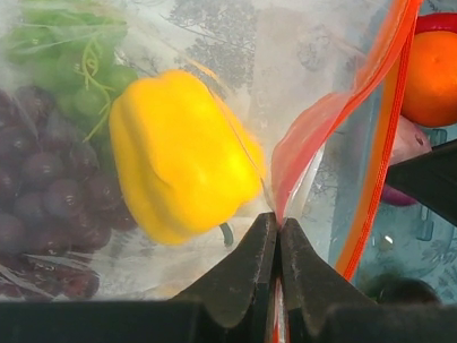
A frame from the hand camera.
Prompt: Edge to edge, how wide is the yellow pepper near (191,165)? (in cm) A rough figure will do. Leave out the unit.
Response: 9

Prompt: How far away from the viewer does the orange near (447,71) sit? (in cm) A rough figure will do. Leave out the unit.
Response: 32

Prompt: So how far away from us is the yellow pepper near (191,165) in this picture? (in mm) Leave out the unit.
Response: 226

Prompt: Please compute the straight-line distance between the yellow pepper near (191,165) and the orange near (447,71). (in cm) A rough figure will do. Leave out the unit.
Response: 21

